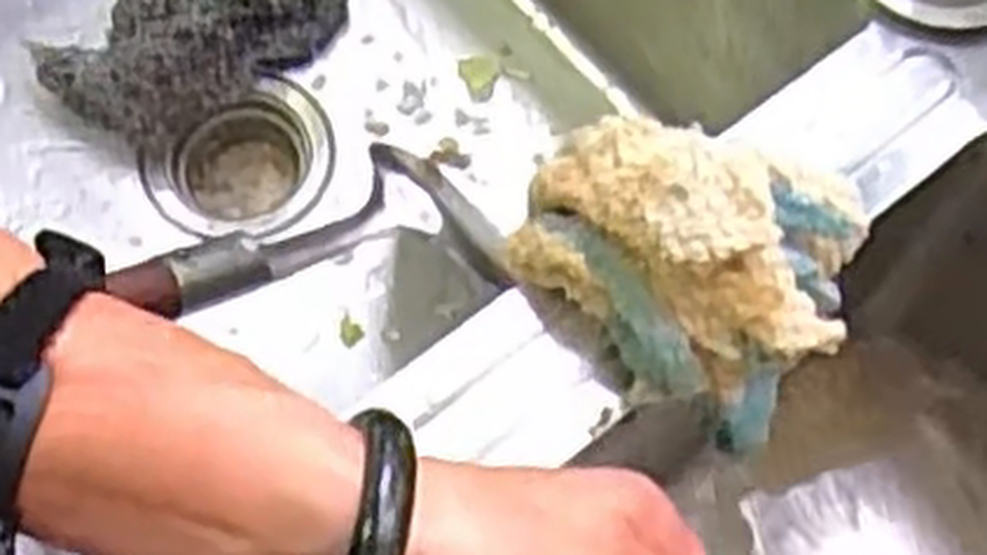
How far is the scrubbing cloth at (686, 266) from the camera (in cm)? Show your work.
Endpoints: (540, 162), (838, 349)
Real size: about 12.3 cm
Apparent size = sqrt((838 - 540)^2 + (349 - 162)^2) = 352 px
Focal length: about 1450 px
Depth = focal length * real size / apparent size = 1450 * 12.3 / 352 = 50.7 cm
